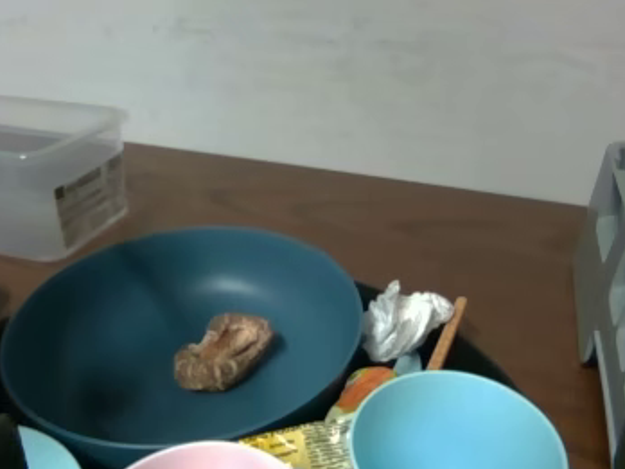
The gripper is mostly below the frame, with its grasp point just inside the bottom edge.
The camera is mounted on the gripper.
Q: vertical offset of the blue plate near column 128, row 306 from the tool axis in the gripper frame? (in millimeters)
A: Down 130 millimeters.
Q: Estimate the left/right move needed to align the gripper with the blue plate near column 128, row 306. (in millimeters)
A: Left 133 millimeters.
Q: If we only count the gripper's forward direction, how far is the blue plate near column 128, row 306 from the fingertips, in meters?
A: 0.273 meters.
